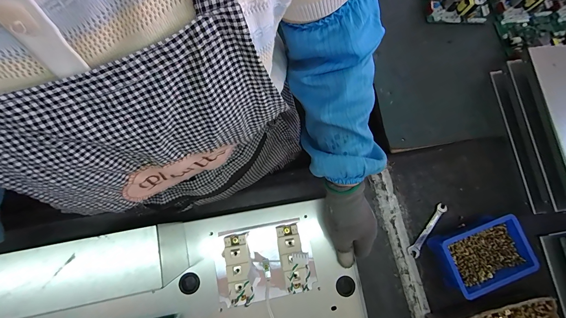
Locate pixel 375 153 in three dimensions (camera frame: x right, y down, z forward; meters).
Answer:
(0.128, -0.008, 0.362)

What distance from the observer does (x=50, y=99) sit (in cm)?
15.4

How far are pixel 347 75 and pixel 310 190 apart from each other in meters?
0.249

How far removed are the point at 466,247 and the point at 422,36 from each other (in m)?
0.452

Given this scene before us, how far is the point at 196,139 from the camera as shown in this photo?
0.685 ft

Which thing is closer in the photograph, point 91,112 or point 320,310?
point 91,112

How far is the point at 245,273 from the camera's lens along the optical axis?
1.238 ft

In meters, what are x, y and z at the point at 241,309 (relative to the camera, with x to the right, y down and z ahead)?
(-0.063, 0.227, 0.394)

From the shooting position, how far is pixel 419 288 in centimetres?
48.6

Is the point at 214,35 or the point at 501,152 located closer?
the point at 214,35

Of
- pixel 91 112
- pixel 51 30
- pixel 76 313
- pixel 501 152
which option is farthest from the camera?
pixel 501 152

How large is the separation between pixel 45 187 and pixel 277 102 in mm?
190

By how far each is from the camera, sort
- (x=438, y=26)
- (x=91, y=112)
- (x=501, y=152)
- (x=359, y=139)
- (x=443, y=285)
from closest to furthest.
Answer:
(x=91, y=112), (x=359, y=139), (x=443, y=285), (x=501, y=152), (x=438, y=26)

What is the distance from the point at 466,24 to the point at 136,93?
72.2 centimetres

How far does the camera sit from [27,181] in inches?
7.56

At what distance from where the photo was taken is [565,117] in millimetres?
483

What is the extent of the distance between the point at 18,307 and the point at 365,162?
1.382 ft

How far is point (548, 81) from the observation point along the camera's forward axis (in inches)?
19.69

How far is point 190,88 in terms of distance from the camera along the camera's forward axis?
0.175 m

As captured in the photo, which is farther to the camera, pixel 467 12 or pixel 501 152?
pixel 467 12

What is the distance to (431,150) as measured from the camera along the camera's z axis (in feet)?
1.768

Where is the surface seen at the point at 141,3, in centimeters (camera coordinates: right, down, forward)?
(-7.2, -7.9, 13.3)

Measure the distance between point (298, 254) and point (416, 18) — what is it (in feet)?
1.954
